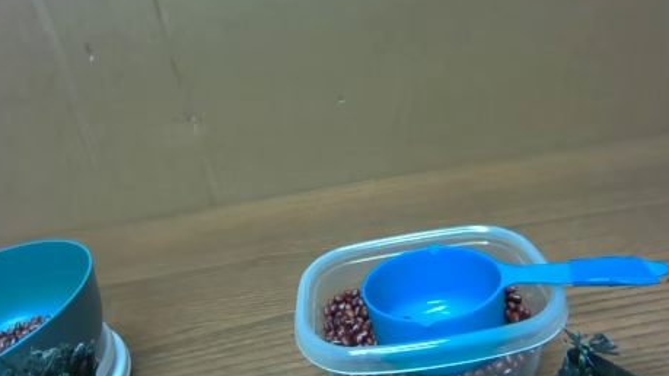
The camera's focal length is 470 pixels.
Input: Tell me: point (373, 110) or point (599, 274), which is nearer the camera?
Output: point (599, 274)
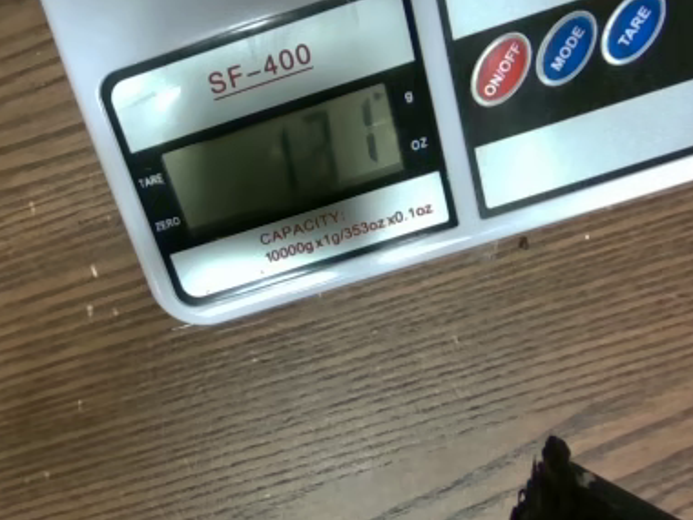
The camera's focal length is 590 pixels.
Input: Tell me: the flat white square kitchen scale at (272, 0) or point (99, 409), which is nearer the camera?
Output: the flat white square kitchen scale at (272, 0)
